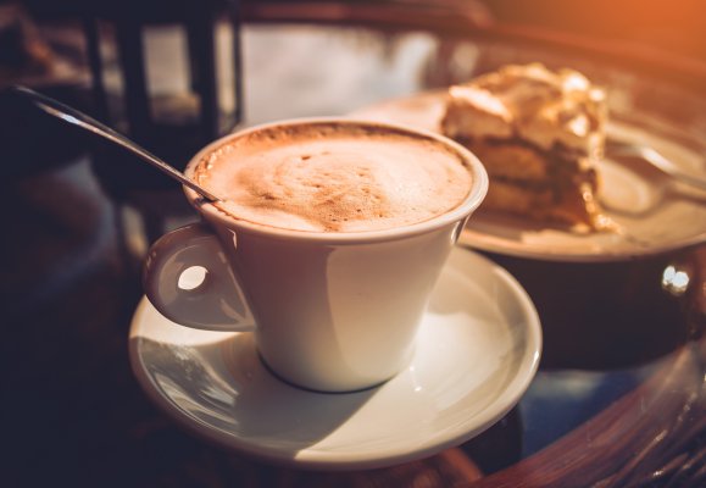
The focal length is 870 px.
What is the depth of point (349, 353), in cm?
29.0
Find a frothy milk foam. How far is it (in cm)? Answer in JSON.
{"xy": [335, 176], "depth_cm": 28.8}
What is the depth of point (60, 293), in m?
0.355
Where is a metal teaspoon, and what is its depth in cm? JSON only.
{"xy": [110, 136], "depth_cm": 24.5}
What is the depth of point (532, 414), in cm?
30.2
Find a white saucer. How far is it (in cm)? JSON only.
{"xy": [363, 421], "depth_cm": 27.7}
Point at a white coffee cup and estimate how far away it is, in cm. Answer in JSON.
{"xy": [312, 282], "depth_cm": 27.0}
